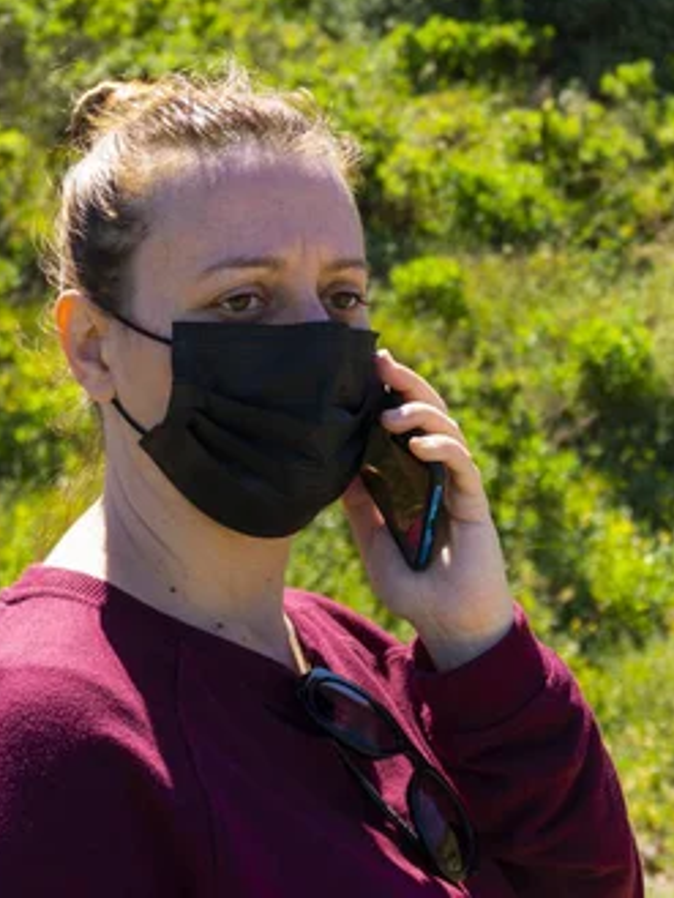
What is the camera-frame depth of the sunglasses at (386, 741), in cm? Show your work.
Opposite edges: (308, 670), (472, 867)
Actual size parallel to the image plane ~ 26.6 cm
Size in the image = sqrt((472 - 308)**2 + (867 - 670)**2) = 256 px
Focal length ~ 1620 px
Depth = focal length * actual size / size in the image = 1620 * 26.6 / 256 = 168.3 cm
